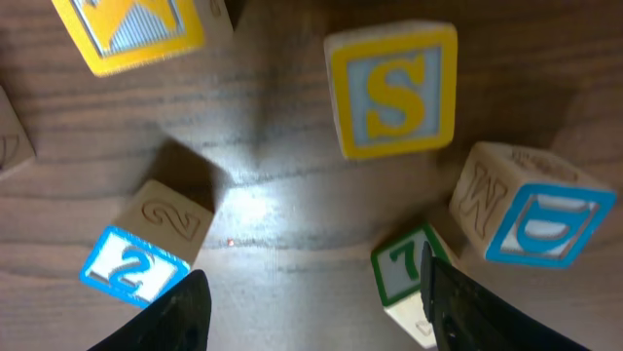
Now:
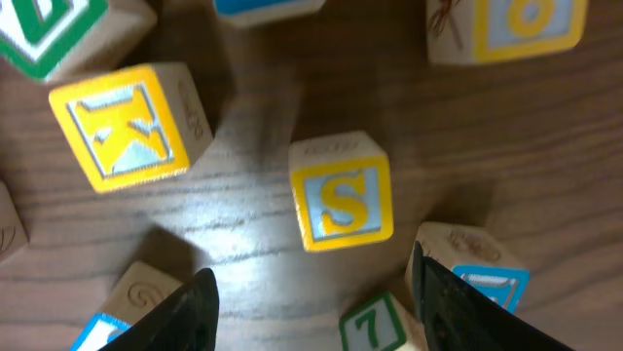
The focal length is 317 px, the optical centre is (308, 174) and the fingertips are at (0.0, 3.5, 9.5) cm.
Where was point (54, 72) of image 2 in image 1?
out of view
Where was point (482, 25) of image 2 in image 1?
out of view
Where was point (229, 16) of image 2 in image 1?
out of view
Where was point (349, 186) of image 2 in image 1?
[404, 73]
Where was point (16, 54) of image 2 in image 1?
out of view
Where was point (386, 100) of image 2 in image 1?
out of view
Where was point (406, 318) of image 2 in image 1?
[449, 253]
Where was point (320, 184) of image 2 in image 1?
[367, 70]
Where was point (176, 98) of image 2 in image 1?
out of view
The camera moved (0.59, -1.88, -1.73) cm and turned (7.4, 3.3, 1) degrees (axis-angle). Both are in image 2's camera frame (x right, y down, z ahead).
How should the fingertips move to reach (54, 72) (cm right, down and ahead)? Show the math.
Match in image 1: out of view, so can't triangulate
Depth ≈ 8.2 cm
Right of the camera = (x - centre x) * depth / focal length = (54 - 308) * 8.2 / 317 = -6.6 cm
Down from the camera = (y - centre y) * depth / focal length = (72 - 174) * 8.2 / 317 = -2.6 cm
Offset = (right, down, depth) - fingertips = (-6.6, -2.6, 8.2) - (0.0, 3.5, 9.5) = (-6.6, -6.1, -1.3) cm
Between the fingers? no
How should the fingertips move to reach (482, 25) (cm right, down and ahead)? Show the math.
Match in image 1: out of view, so can't triangulate
Depth ≈ 8.4 cm
Right of the camera = (x - centre x) * depth / focal length = (482 - 308) * 8.4 / 317 = 4.6 cm
Down from the camera = (y - centre y) * depth / focal length = (25 - 174) * 8.4 / 317 = -3.9 cm
Offset = (right, down, depth) - fingertips = (4.6, -3.9, 8.4) - (0.0, 3.5, 9.5) = (4.6, -7.4, -1.1) cm
Between the fingers? no
